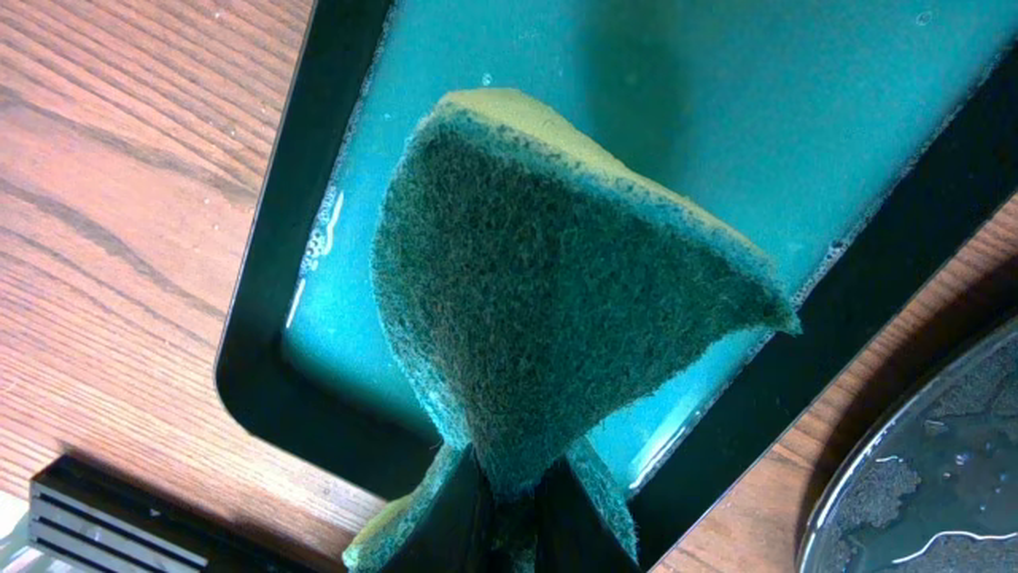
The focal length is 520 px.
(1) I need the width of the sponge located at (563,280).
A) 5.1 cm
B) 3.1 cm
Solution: A) 5.1 cm
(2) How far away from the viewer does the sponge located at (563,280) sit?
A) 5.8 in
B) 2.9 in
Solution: B) 2.9 in
